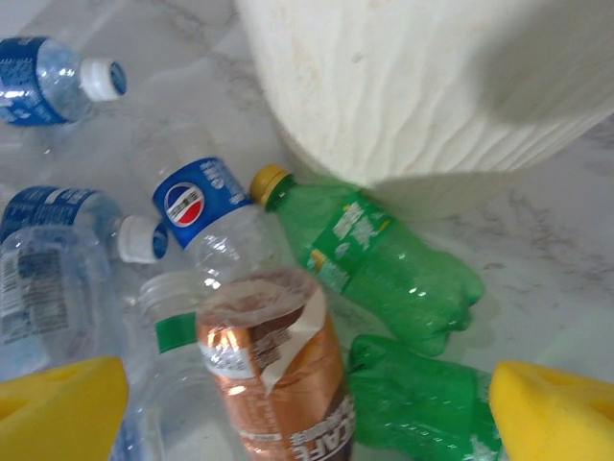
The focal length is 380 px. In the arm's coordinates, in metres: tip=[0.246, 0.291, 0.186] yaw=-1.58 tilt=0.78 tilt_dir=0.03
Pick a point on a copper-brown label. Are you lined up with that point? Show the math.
Copper-brown label: at (278, 375)
Spot straight below the gripper: (316, 375)
Offset right in the image ~ -0.016 m
Offset up in the image ~ 0.000 m
Image right, in the arm's axes = (cos(yaw), sin(yaw)) = (cos(-1.58), sin(-1.58)) = (-0.009, -1.000)
Image up, in the arm's axes = (-sin(yaw), cos(yaw)) = (1.000, -0.009)
Move = offset right * image right + offset up * image up = -0.016 * (-0.009, -1.000) + 0.000 * (1.000, -0.009) = (0.000, 0.016) m
Goal = tip + move = (0.246, 0.291) + (0.000, 0.016) = (0.246, 0.307) m
Length of the move = sqrt(0.000**2 + 0.016**2) = 0.016 m
Lined up (within 0.02 m)? 0.016 < 0.02, so yes
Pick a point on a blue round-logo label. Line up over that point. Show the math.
Blue round-logo label: at (200, 203)
Spot straight below the gripper: (316, 375)
Offset right in the image ~ -0.073 m
Offset up in the image ~ 0.099 m
Image right, in the arm's axes = (cos(yaw), sin(yaw)) = (cos(-1.58), sin(-1.58)) = (-0.009, -1.000)
Image up, in the arm's axes = (-sin(yaw), cos(yaw)) = (1.000, -0.009)
Move = offset right * image right + offset up * image up = -0.073 * (-0.009, -1.000) + 0.099 * (1.000, -0.009) = (0.100, 0.072) m
Goal = tip + move = (0.246, 0.291) + (0.100, 0.072) = (0.346, 0.363) m
Length of the move = sqrt(0.100**2 + 0.072**2) = 0.123 m
Lined up before the move (within 0.02 m)? 0.123 >= 0.02, so no
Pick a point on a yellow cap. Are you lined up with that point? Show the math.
Yellow cap: at (270, 182)
Spot straight below the gripper: (316, 375)
Offset right in the image ~ -0.032 m
Offset up in the image ~ 0.119 m
Image right, in the arm's axes = (cos(yaw), sin(yaw)) = (cos(-1.58), sin(-1.58)) = (-0.009, -1.000)
Image up, in the arm's axes = (-sin(yaw), cos(yaw)) = (1.000, -0.009)
Move = offset right * image right + offset up * image up = -0.032 * (-0.009, -1.000) + 0.119 * (1.000, -0.009) = (0.119, 0.031) m
Goal = tip + move = (0.246, 0.291) + (0.119, 0.031) = (0.365, 0.322) m
Length of the move = sqrt(0.119**2 + 0.031**2) = 0.123 m
Lined up (within 0.02 m)? 0.123 >= 0.02, so no
